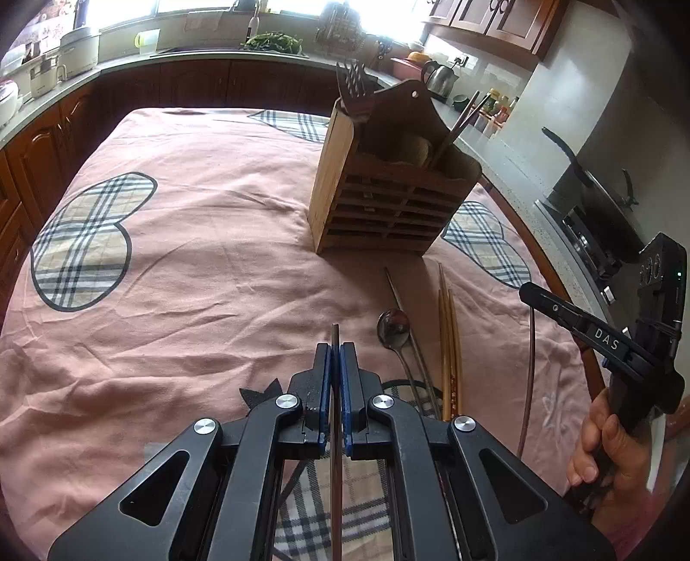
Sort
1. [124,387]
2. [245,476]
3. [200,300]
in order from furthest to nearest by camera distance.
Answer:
[200,300]
[124,387]
[245,476]

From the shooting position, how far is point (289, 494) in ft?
0.45

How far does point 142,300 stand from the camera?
0.593ft

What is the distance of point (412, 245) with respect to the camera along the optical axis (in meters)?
0.30

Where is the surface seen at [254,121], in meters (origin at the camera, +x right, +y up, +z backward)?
(-0.147, 0.305, -0.423)

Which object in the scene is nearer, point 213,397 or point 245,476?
point 245,476

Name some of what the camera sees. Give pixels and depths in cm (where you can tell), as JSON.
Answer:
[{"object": "pink cloth", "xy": [194, 268], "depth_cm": 21.4}, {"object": "metal spoon", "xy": [393, 328], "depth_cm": 22.3}, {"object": "dark metal chopstick", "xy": [335, 453], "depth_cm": 10.5}, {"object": "pan", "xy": [600, 190]}, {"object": "wooden utensil holder", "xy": [388, 203], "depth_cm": 23.4}]

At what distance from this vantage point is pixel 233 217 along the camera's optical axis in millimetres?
264

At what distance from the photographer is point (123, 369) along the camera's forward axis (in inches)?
5.67

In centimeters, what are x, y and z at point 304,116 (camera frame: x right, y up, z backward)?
(-5.9, 35.6, -48.8)

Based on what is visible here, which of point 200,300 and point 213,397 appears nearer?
point 213,397

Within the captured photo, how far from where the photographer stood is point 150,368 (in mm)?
153

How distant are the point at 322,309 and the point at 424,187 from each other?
0.14m

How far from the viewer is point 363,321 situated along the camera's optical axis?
0.772 feet

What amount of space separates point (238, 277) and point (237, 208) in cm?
9.4

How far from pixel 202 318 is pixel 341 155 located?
169 mm

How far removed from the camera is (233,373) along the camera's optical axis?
17.3 cm

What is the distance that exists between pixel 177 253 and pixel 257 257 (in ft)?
0.25
